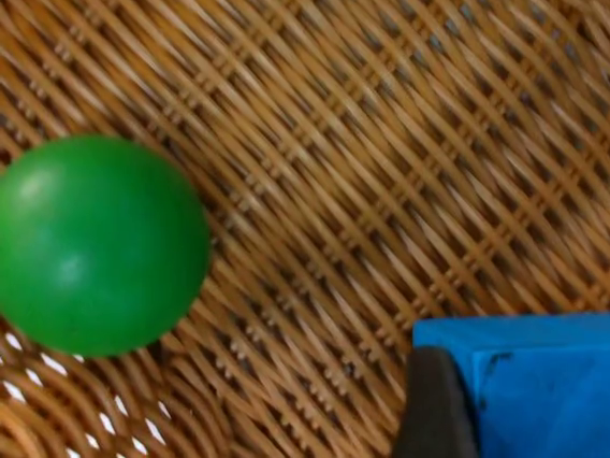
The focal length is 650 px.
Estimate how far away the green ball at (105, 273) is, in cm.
12.8
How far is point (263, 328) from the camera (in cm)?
15.9
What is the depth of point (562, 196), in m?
0.16
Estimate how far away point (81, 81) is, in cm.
15.4
